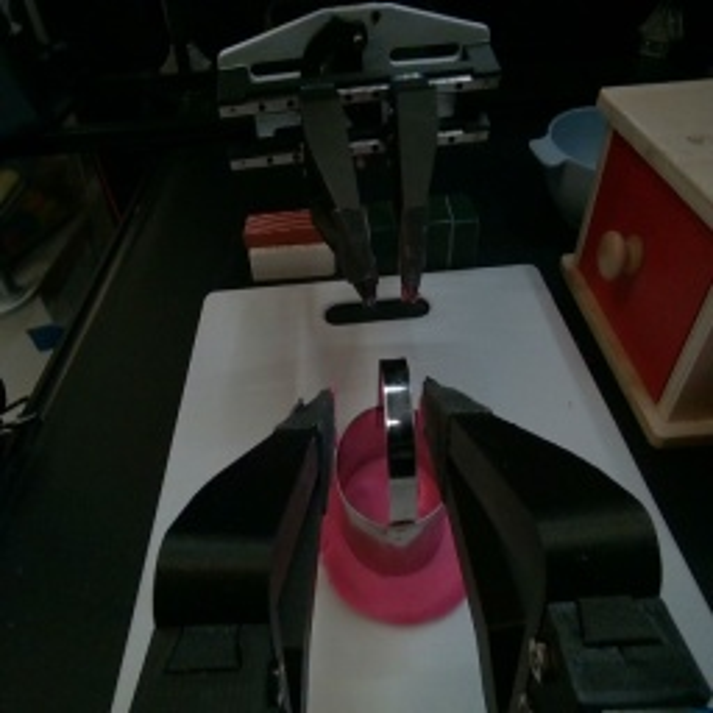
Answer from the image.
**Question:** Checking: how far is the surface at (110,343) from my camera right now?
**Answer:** Approximately 32.4 cm.

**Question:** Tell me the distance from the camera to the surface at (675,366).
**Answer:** About 24.3 cm.

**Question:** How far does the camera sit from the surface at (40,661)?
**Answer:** Maybe 19.6 cm.

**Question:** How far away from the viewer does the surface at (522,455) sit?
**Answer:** That's 9.2 cm.

